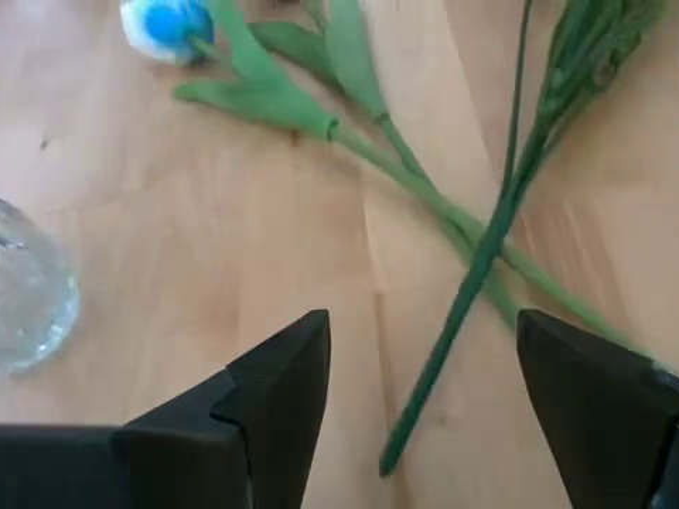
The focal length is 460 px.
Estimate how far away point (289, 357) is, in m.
0.08
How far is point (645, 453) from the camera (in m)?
0.06
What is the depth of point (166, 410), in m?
0.06
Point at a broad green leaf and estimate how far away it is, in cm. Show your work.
Pixel: (276, 105)
Endpoints: (251, 120), (260, 82)
Span in the image = √((260 − 251)² + (120 − 82)²) = 39 px
True span ≈ 1.6 cm
Distance from the camera = focal length × true span / span in the image = 460 × 1.6 / 39 = 18.9 cm
